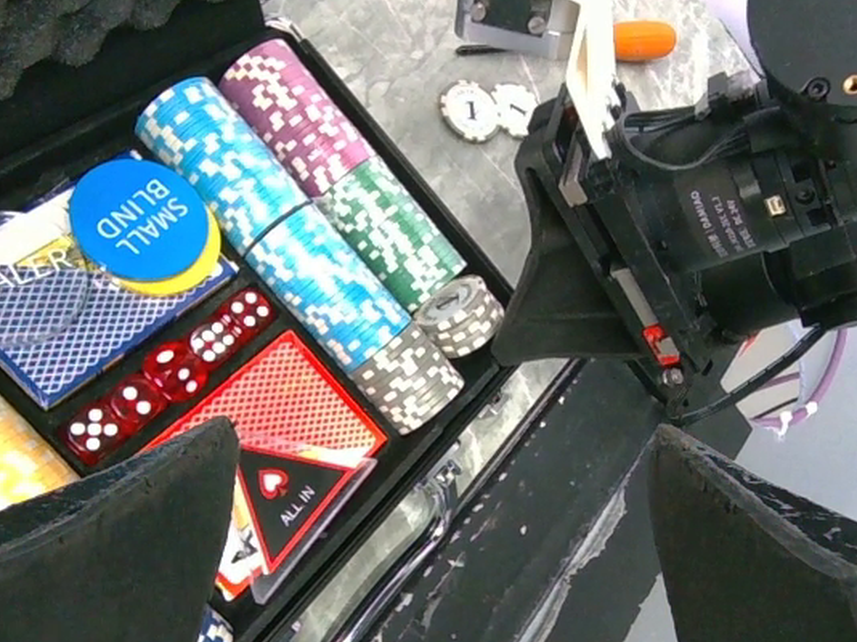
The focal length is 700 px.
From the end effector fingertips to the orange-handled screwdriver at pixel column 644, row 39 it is 44.8 cm.
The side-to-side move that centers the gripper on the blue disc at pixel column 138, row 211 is 12.4 cm left.
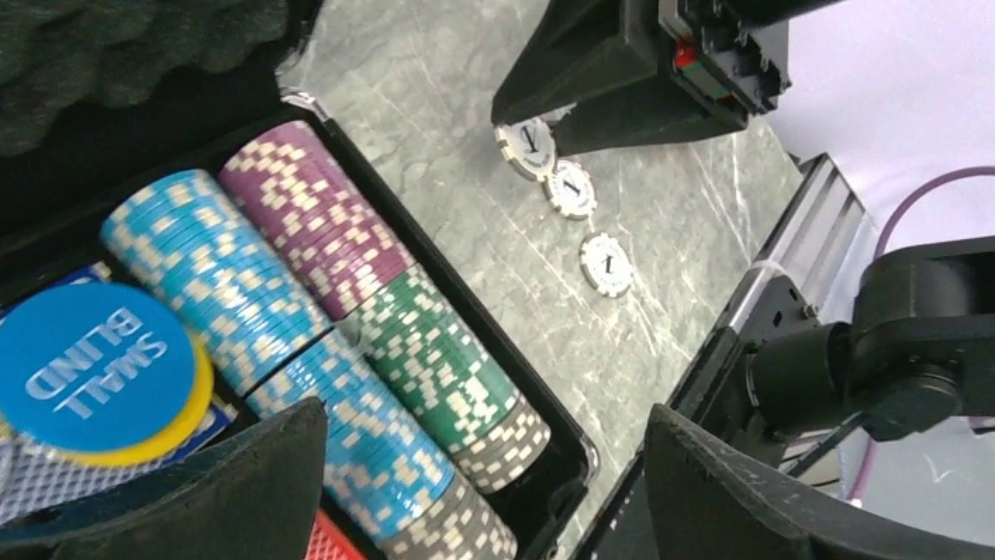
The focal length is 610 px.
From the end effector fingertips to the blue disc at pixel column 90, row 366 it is 11.5 cm.
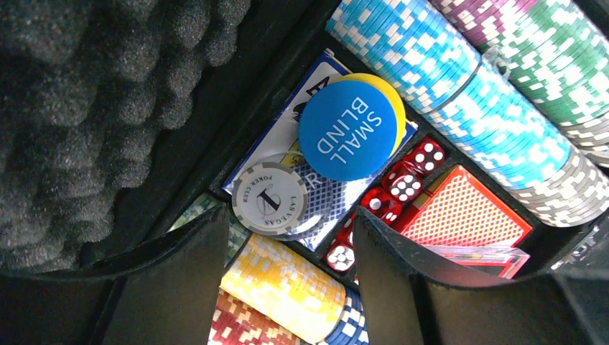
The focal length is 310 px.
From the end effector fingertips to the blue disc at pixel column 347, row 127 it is 4.9 cm.
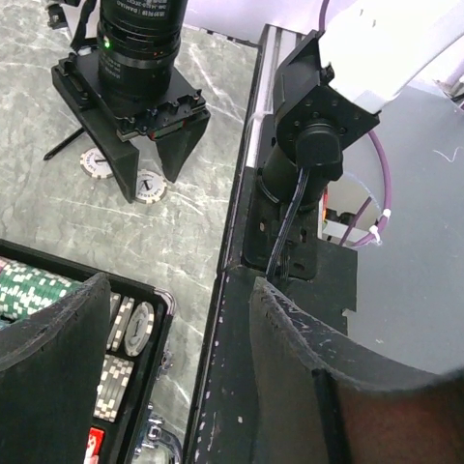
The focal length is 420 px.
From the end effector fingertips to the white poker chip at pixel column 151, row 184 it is 26.7 cm.
